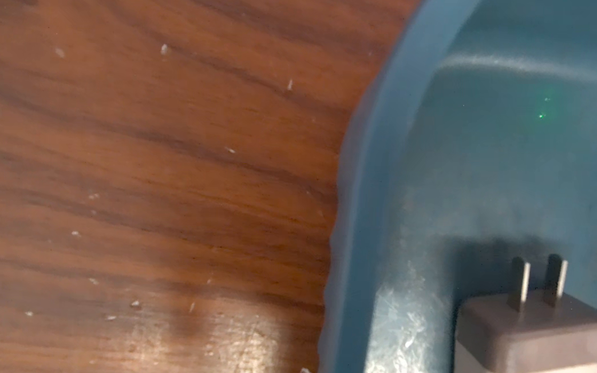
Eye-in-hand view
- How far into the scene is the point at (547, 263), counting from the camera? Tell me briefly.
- Its depth is about 11.3 centimeters.
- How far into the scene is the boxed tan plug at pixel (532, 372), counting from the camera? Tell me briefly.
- Its depth is about 9.9 centimeters.
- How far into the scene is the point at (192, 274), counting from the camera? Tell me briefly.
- Its depth is about 11.5 centimeters.
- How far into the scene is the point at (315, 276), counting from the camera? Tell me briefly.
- Its depth is about 11.9 centimeters.
